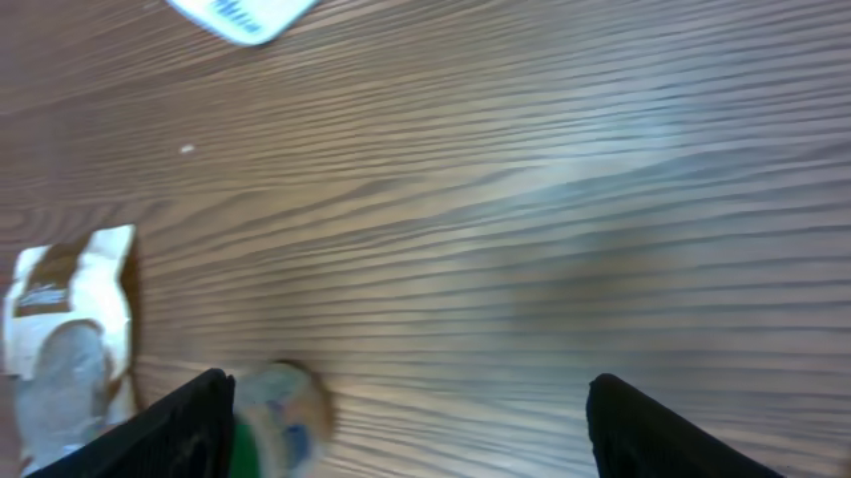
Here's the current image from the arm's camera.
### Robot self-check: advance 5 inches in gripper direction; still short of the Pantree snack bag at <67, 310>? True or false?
true

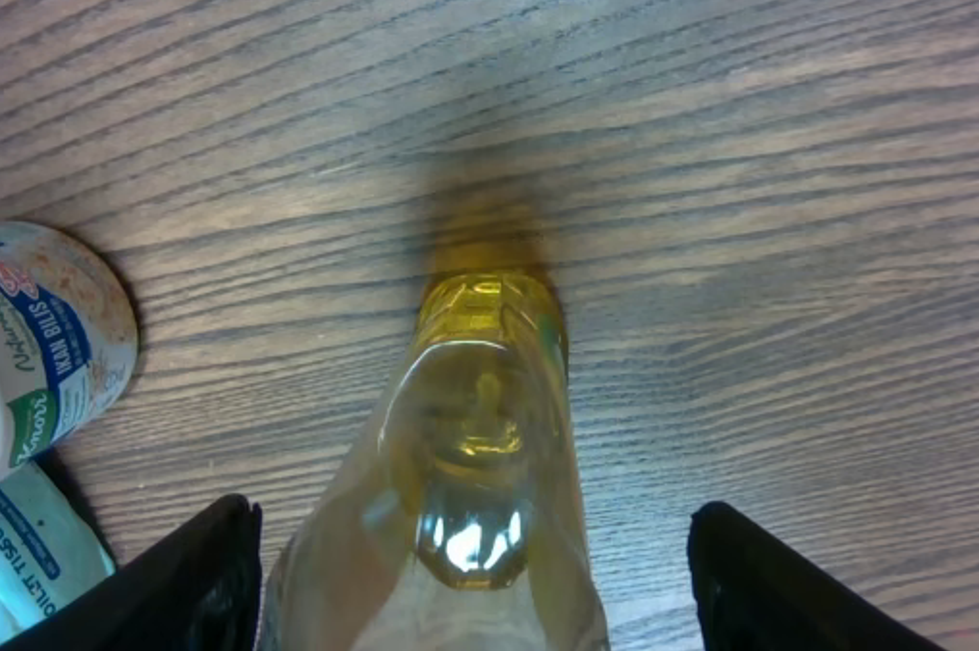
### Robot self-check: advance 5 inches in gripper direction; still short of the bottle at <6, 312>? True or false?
false

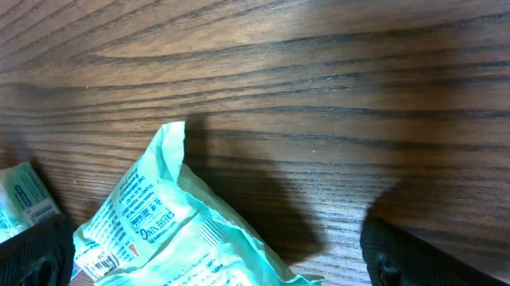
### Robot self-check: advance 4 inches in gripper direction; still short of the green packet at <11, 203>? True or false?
false

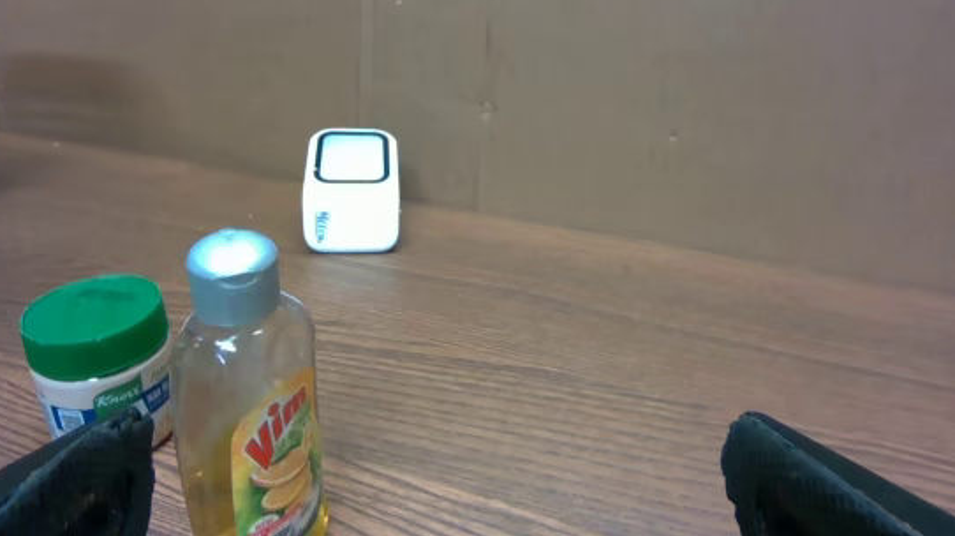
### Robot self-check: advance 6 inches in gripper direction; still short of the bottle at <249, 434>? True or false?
false

